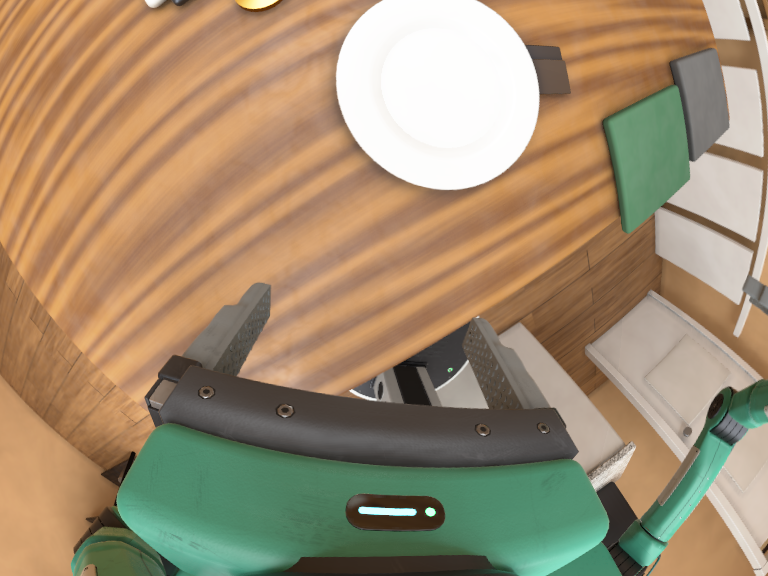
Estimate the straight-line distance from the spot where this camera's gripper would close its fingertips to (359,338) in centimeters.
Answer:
26.1

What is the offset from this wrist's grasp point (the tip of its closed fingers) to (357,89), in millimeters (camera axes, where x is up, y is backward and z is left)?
(214, -96, 20)

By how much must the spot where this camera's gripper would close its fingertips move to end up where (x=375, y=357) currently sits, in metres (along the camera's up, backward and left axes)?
(-0.086, -0.275, 0.006)

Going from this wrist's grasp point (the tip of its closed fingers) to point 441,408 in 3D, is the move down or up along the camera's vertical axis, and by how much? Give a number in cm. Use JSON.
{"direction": "down", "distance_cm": 1.7}

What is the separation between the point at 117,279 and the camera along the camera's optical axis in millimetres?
304

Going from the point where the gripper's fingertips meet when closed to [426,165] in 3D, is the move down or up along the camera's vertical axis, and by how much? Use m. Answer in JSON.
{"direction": "up", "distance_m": 0.149}

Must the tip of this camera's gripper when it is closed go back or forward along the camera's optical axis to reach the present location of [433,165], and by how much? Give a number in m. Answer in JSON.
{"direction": "forward", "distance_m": 0.147}

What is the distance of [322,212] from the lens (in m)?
0.329

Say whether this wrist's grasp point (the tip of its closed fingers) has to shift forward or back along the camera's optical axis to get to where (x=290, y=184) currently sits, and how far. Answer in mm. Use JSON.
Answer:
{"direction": "forward", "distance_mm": 143}

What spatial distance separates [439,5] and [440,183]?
0.211 metres

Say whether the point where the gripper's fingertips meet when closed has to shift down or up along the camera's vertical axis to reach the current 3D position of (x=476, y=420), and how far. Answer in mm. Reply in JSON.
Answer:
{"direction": "down", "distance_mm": 20}

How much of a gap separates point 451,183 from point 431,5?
0.690ft

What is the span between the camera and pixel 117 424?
135.0cm

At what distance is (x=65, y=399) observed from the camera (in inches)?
46.60

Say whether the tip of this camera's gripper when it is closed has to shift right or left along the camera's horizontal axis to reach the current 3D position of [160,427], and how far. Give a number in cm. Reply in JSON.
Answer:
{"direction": "left", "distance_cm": 4.2}

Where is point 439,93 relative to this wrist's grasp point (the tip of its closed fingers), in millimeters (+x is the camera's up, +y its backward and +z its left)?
(229, -119, -68)

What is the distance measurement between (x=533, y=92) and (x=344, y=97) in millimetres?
225

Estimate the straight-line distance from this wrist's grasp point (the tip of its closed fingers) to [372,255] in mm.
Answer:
208

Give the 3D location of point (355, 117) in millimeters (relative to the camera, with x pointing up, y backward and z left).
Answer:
(171, -272, 29)

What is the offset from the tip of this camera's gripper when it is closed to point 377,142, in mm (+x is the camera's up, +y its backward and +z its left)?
(166, -125, 0)
